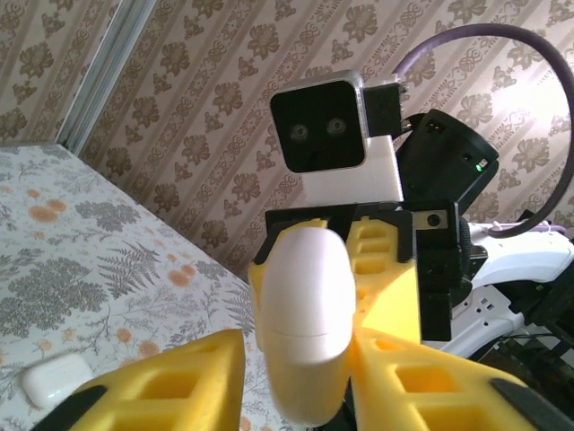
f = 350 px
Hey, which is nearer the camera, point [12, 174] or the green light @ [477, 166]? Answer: Pretty sure it's the green light @ [477, 166].
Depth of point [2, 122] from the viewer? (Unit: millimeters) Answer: Point [2, 122] sits about 643 mm away.
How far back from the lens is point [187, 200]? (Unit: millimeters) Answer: Roughly 812 mm from the viewpoint.
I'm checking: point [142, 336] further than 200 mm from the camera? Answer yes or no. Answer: yes
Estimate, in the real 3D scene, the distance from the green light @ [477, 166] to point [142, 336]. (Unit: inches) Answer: I get 18.2 in.
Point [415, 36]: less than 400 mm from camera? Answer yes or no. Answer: no
